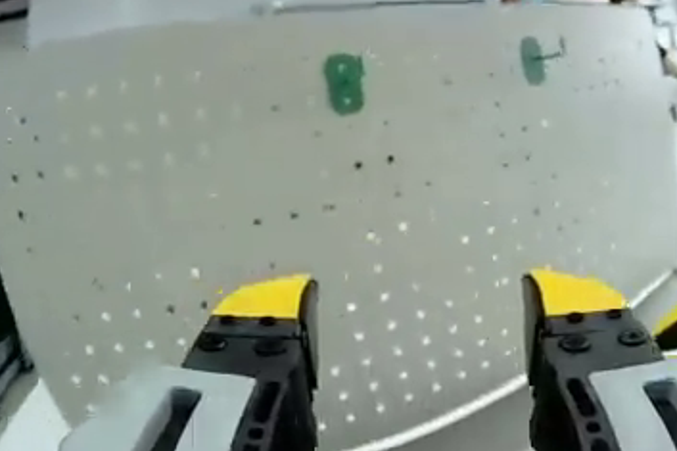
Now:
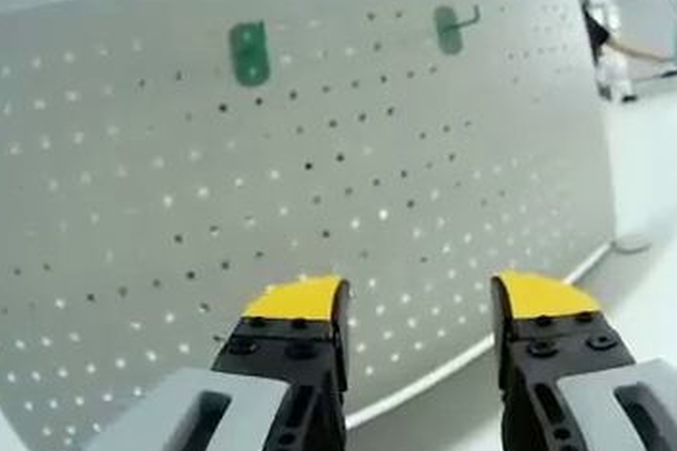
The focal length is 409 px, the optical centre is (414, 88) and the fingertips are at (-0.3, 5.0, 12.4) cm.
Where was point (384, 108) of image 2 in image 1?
[470, 138]
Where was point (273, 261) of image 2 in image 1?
[357, 283]
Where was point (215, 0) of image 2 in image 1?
[309, 32]
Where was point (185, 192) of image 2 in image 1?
[273, 215]
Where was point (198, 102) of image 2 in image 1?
[291, 129]
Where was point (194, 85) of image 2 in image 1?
[288, 112]
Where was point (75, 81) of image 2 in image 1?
[165, 104]
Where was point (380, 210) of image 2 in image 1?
[462, 235]
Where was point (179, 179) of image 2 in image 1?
[267, 203]
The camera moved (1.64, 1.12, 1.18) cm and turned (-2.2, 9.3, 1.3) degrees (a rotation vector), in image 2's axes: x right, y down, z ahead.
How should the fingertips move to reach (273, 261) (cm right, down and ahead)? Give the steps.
Match in image 1: (357, 283)
Lens distortion: too large to triangulate
Estimated depth ≈ 25.3 cm
Right of the camera ≈ -9.8 cm
Down from the camera ≈ 12.0 cm
From the fingertips = (right, down, depth) - fingertips = (-9.8, 12.0, 25.3) - (-0.3, 5.0, 12.4) = (-9.5, 7.0, 12.9) cm
Is that point where the fingertips would close? no
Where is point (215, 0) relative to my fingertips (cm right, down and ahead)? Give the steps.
Match in image 1: (309, 32)
Lens distortion: too large to triangulate
Estimated depth ≈ 25.5 cm
Right of the camera ≈ -13.8 cm
Down from the camera ≈ -6.0 cm
From the fingertips = (right, down, depth) - fingertips = (-13.8, -6.0, 25.5) - (-0.3, 5.0, 12.4) = (-13.5, -11.0, 13.1) cm
Is that point where the fingertips would close? no
